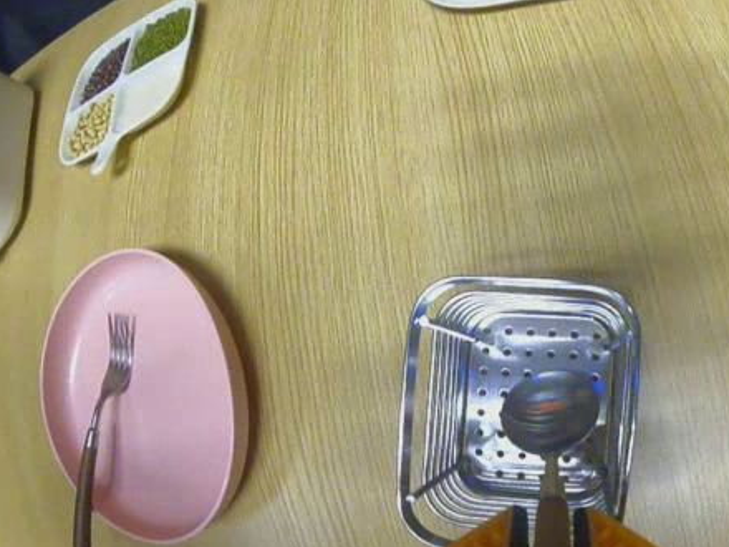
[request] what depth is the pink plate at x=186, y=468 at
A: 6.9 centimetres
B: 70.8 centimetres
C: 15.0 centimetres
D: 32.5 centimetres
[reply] D
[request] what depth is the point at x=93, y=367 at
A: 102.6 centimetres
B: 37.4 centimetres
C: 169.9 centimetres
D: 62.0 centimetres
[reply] B
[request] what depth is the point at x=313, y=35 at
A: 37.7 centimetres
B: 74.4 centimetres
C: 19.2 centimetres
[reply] A
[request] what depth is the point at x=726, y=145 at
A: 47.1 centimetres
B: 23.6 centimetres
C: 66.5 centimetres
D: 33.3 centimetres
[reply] B
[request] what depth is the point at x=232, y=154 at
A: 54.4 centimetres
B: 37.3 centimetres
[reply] B
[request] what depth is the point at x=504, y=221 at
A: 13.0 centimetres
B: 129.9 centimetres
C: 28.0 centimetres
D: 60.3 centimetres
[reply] C
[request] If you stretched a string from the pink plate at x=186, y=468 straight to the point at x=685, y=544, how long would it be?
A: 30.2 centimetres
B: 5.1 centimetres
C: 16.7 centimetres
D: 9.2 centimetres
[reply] A
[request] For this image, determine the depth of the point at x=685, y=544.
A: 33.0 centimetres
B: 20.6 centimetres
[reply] B
